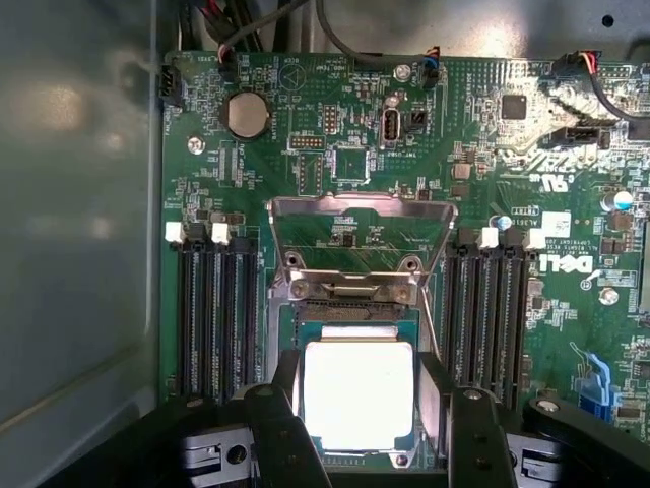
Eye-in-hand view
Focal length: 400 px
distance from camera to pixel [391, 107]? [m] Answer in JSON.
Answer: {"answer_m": 0.171}
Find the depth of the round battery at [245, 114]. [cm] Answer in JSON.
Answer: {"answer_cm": 17.9}
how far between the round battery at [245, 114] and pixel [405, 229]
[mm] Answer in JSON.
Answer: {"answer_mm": 90}
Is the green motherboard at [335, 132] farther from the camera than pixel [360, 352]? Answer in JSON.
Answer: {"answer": true}
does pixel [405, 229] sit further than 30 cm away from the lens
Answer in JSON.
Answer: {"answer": false}
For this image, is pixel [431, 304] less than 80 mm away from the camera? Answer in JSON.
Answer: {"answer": false}
